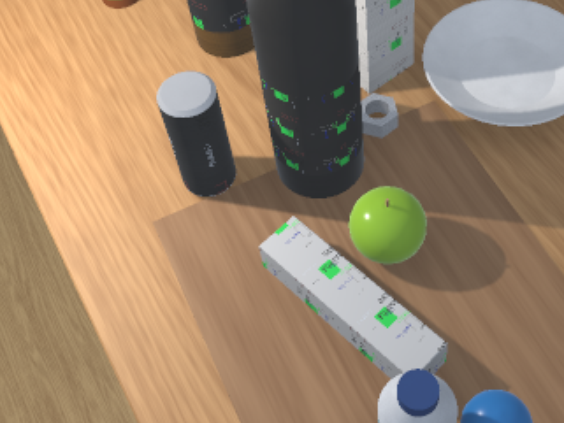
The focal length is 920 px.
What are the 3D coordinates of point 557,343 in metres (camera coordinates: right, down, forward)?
(0.238, 0.114, 0.795)

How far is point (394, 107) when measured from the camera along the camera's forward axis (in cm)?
92.5

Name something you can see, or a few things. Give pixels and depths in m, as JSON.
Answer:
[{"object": "bottle", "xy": [308, 58], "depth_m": 0.729}]

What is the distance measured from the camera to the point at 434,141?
923 millimetres

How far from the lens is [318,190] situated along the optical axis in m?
0.888

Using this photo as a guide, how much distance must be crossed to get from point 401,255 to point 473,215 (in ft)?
0.330

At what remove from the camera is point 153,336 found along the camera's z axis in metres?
0.843

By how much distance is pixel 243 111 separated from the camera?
0.970 meters

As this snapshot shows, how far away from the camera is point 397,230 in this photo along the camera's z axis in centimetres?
80.4

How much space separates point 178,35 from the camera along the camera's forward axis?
103.9 cm

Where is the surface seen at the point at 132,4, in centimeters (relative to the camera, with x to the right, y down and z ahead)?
(-17.4, -24.1, 107.2)

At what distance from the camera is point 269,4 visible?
2.303ft
